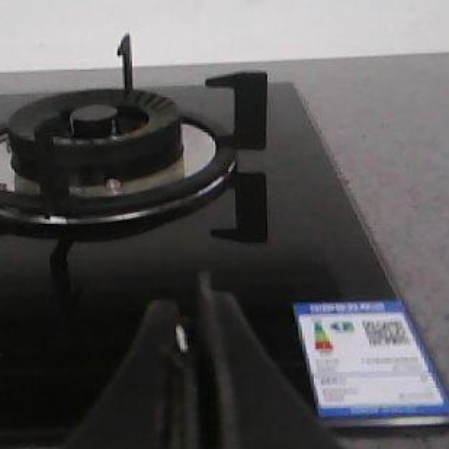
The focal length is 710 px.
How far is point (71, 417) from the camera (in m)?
0.251
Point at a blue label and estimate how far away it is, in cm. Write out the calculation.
Position in the image: (368, 359)
Endpoints: (307, 366), (433, 362)
Size in the image = √((433 - 307)² + (366 - 362)²) = 126 px
True size ≈ 4.7 cm
Depth = focal length · true size / size in the image = 710 · 4.7 / 126 = 26.5 cm
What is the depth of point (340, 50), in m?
0.724
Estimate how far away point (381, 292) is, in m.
0.313
